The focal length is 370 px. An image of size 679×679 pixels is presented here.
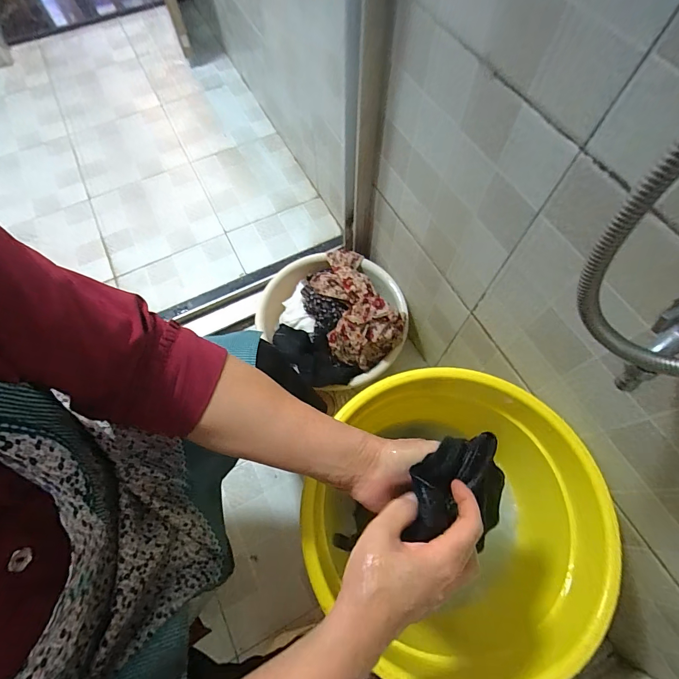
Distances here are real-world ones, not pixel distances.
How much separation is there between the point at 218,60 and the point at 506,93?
1.40m

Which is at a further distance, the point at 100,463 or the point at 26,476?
the point at 100,463

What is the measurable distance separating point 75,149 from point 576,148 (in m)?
1.45

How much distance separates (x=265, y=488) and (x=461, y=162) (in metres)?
0.69

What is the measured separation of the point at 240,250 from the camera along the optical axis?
100.8 centimetres

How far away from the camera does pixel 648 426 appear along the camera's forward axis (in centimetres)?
38.5

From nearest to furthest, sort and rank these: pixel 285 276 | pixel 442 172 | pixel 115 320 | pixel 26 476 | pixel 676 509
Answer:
pixel 26 476
pixel 115 320
pixel 676 509
pixel 442 172
pixel 285 276

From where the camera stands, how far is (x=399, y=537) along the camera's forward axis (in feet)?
0.93

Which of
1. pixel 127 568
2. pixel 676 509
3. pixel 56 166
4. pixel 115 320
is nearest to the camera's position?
pixel 115 320

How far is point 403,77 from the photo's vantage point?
1.636 ft

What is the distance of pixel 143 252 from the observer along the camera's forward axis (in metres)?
1.01

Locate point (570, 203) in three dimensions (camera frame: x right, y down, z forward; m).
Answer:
(0.225, -0.132, 0.358)

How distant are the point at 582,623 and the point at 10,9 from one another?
8.530ft

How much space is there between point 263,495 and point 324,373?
0.29m

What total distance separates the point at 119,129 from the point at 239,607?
4.633ft

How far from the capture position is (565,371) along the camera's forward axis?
46.1 cm

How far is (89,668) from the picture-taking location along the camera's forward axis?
0.29 meters

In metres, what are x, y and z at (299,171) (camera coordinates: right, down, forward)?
(-0.123, -0.513, 1.121)

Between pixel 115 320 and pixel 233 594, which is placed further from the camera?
pixel 233 594

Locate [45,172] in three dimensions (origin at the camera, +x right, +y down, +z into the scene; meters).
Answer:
(-0.937, -0.530, 1.171)

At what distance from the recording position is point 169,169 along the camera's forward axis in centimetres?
112.4

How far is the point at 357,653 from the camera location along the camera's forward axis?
24.1cm

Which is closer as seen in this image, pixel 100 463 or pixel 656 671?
pixel 100 463
